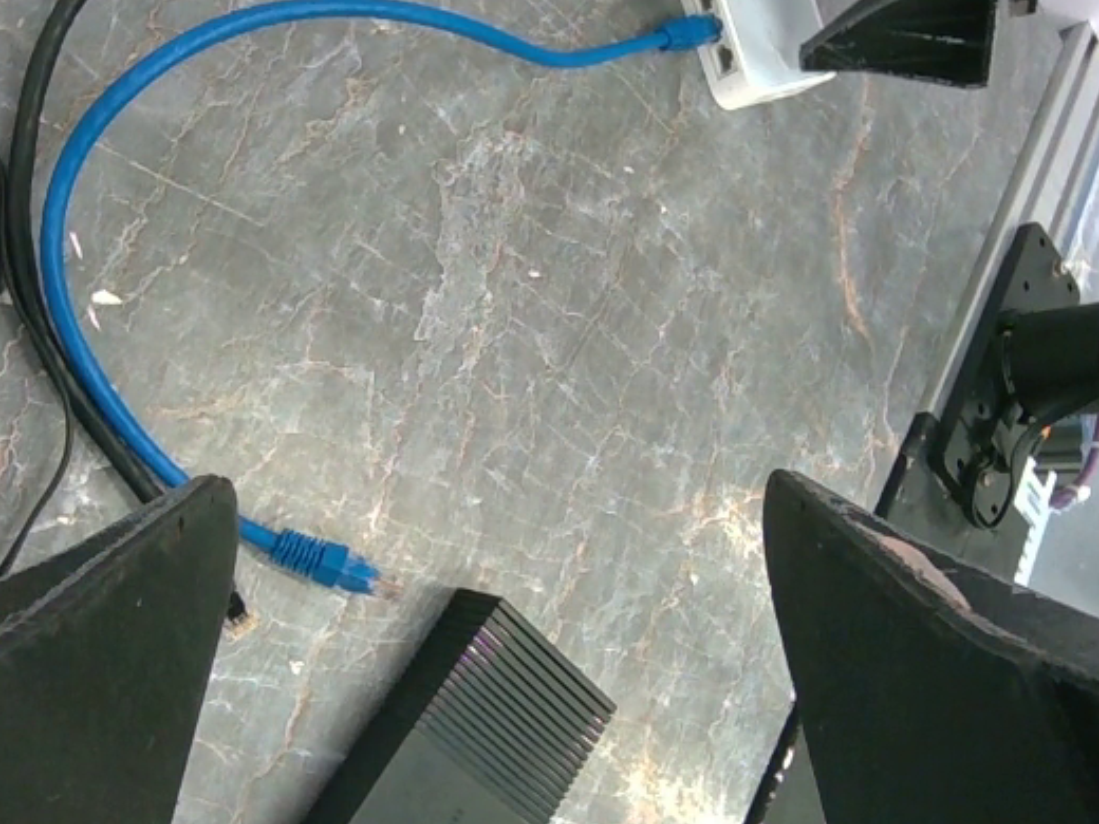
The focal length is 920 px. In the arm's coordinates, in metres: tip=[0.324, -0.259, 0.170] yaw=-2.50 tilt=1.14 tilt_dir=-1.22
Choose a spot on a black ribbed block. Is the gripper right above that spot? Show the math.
Black ribbed block: at (444, 791)
Spot straight below the gripper: (232, 514)
Gap right in the picture ≈ 0.065 m
Gap up in the picture ≈ -0.086 m
Picture right, in the arm's axes = (cos(yaw), sin(yaw)) = (cos(-2.50), sin(-2.50)) = (-0.801, -0.598)
Picture up, in the arm's axes = (-sin(yaw), cos(yaw)) = (0.598, -0.801)
Move = gap right × picture right + gap up × picture up = 0.065 × (-0.801, -0.598) + (-0.086) × (0.598, -0.801) = (-0.103, 0.030) m
Goal = tip + move = (0.324, -0.259) + (-0.103, 0.030) = (0.221, -0.229) m
Distance to move = √((-0.103)² + 0.030²) = 0.107 m
Lined up (within 0.02 m)? 0.107 ≥ 0.02, so no
